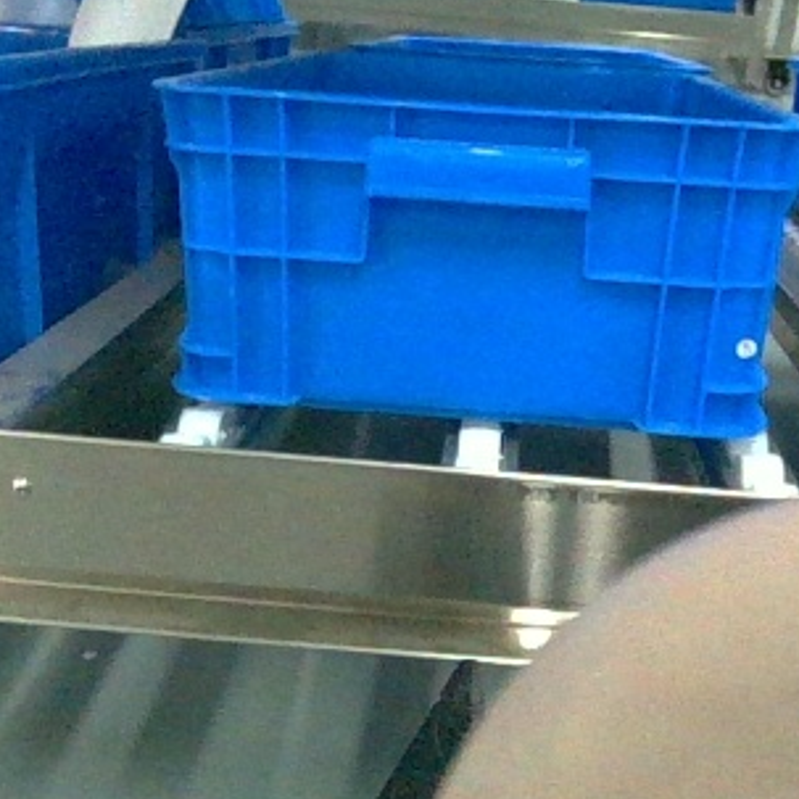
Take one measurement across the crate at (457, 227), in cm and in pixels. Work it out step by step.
Real size ≈ 28.9 cm
Endpoints: (182, 208), (779, 251)
Apparent size = sqrt((779 - 182)^2 + (251 - 208)^2) = 599 px
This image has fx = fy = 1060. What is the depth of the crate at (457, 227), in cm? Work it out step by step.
Depth = focal length * real size / apparent size = 1060 * 28.9 / 599 = 51.1 cm
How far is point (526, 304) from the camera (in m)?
0.527
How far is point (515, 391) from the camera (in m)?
0.548
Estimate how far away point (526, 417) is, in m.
0.554
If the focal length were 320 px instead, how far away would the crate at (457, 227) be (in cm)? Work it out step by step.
Depth = focal length * real size / apparent size = 320 * 28.9 / 599 = 15.4 cm
